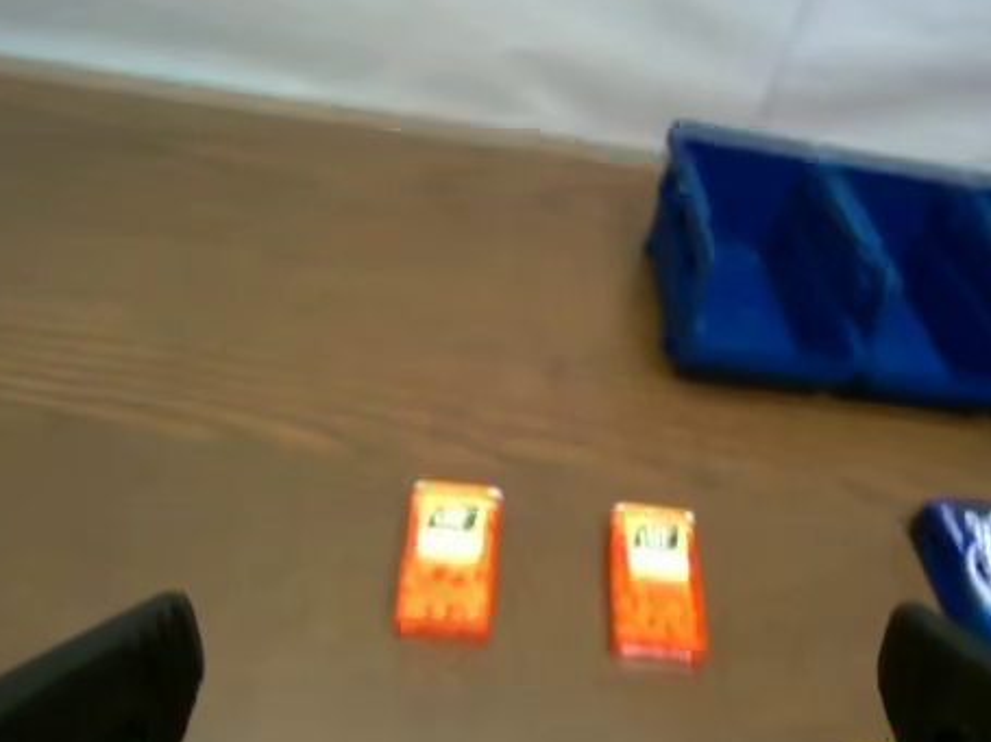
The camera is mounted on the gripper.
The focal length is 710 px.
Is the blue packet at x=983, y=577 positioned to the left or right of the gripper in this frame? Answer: right
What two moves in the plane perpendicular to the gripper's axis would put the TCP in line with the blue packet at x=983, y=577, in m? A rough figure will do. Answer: right: 0.19, down: 0.14
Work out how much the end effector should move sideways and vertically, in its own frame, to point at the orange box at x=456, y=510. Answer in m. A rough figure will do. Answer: left: 0.04, down: 0.11
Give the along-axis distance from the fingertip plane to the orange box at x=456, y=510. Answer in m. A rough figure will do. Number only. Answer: 0.17
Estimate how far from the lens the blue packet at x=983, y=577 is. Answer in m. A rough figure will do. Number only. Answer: 0.31
